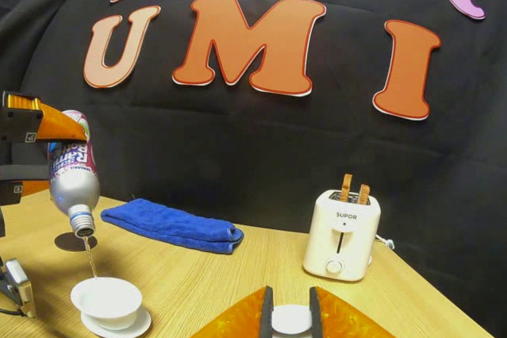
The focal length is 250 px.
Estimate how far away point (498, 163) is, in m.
0.51
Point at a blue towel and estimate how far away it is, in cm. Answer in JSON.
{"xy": [160, 222], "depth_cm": 53.2}
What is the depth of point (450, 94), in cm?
51.5
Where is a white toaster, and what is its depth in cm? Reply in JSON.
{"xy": [343, 222], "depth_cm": 40.6}
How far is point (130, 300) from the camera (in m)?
0.20
